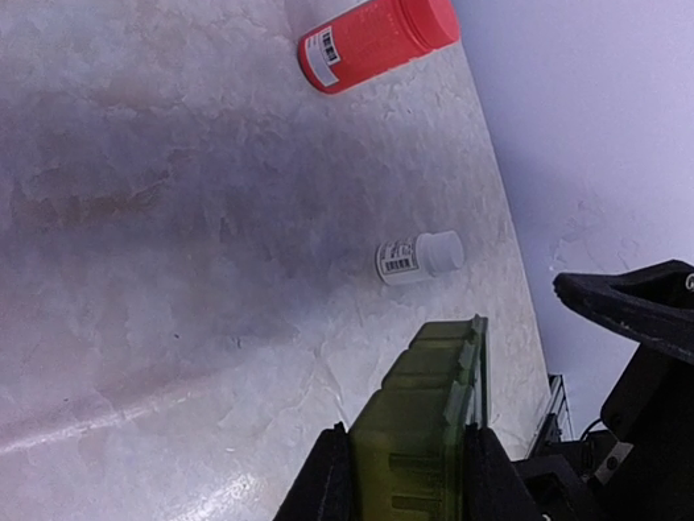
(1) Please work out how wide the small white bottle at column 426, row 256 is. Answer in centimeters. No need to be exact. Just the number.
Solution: 3
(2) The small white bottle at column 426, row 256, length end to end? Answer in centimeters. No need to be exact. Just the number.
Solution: 7
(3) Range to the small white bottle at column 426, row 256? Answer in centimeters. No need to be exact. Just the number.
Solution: 33
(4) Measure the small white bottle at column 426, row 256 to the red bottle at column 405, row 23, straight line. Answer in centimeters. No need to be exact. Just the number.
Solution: 16
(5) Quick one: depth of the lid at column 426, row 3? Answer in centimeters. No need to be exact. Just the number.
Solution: 27
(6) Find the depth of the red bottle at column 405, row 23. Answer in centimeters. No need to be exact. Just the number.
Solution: 28
